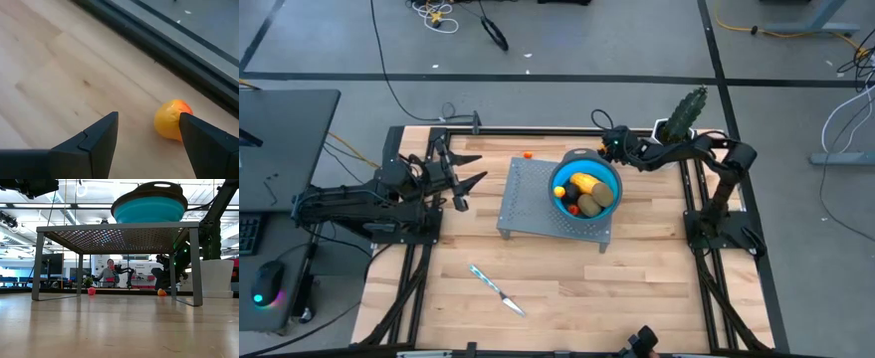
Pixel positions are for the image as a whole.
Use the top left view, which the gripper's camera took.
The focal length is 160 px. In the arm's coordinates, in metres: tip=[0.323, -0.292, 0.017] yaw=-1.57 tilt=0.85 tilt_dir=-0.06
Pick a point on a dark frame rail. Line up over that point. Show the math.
Dark frame rail: at (213, 79)
Going straight down, the gripper lands at: (147, 128)
Error right in the image ≈ 0.058 m
Error up in the image ≈ 0.041 m
Image right, in the arm's axes = (cos(yaw), sin(yaw)) = (cos(-1.57), sin(-1.57)) = (0.001, -1.000)
Image up, in the arm's axes = (-sin(yaw), cos(yaw)) = (1.000, 0.001)
Move = error right × image right + error up × image up = 0.058 × (0.001, -1.000) + 0.041 × (1.000, 0.001) = (0.041, -0.058) m
Target = tip + move = (0.323, -0.292) + (0.041, -0.058) = (0.364, -0.350) m
Length of the move = √(0.041² + (-0.058)²) = 0.071 m
Lined up before moving (within 0.02 m)? 0.071 ≥ 0.02, so no
